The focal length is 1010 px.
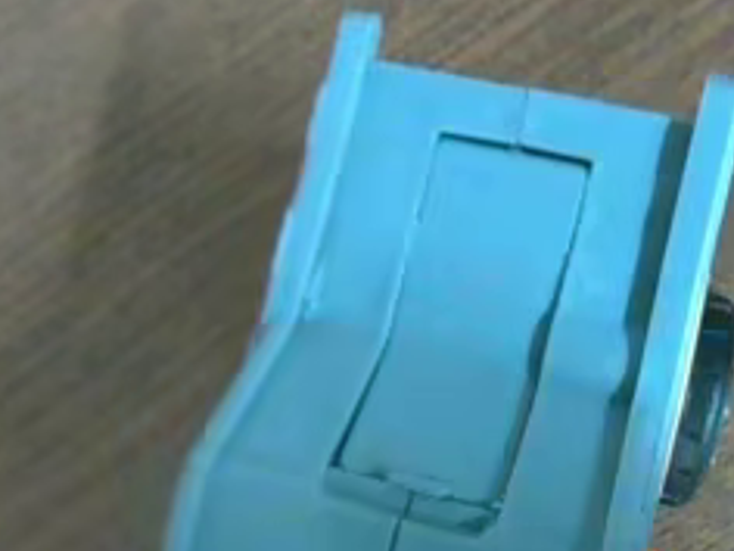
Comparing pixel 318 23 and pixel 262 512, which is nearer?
pixel 262 512

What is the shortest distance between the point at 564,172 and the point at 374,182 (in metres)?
0.022

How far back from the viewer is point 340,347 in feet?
0.368

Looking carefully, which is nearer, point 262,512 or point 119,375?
point 262,512

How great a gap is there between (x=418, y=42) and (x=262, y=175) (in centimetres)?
3.8

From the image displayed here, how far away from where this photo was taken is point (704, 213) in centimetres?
10.7

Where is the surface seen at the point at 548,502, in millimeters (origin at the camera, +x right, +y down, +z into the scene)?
(18, 23, 103)

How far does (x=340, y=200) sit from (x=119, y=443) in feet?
0.302

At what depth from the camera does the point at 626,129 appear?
112 millimetres

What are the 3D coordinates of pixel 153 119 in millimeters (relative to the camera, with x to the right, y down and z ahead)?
(-41, -30, 194)

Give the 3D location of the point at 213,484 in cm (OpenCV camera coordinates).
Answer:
(-1.6, 2.1, 10.5)

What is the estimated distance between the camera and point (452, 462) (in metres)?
0.106

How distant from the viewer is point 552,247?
0.366 feet

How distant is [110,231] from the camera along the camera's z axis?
0.194 meters

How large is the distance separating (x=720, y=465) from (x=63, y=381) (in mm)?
118

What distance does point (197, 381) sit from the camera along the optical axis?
7.33 inches

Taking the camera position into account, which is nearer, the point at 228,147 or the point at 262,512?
the point at 262,512

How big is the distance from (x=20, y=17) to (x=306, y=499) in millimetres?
141

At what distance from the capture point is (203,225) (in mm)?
189

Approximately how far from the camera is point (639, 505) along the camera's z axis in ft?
0.331

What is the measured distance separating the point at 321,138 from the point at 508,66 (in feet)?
0.235
